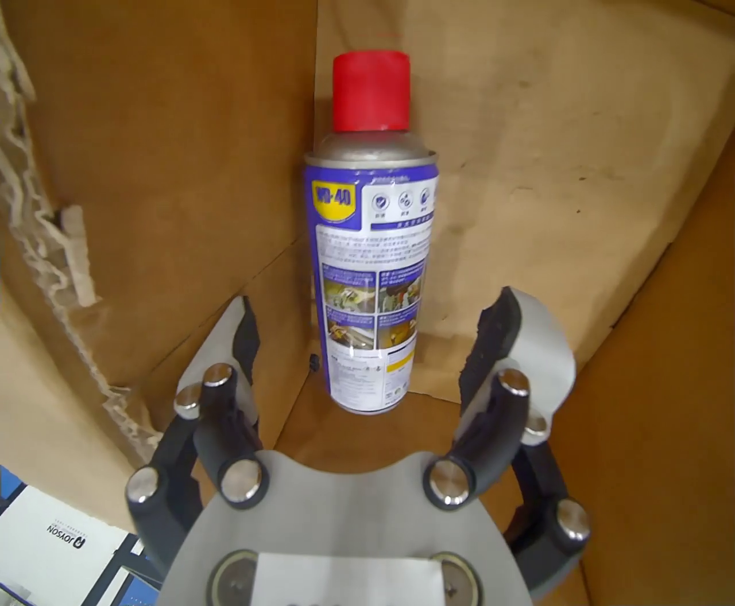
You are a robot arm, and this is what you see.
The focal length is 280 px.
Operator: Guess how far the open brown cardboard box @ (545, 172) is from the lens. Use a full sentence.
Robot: The distance between the lens and the open brown cardboard box @ (545, 172) is 138 mm.
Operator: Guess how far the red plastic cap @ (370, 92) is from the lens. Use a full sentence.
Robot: The distance between the lens and the red plastic cap @ (370, 92) is 110 mm.
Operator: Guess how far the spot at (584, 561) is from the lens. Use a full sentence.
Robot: The distance between the lens and the spot at (584, 561) is 162 mm.
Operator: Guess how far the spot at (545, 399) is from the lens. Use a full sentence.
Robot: The distance between the lens and the spot at (545, 399) is 73 mm.
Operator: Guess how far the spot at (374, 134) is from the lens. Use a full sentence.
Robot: The distance between the lens and the spot at (374, 134) is 117 mm.
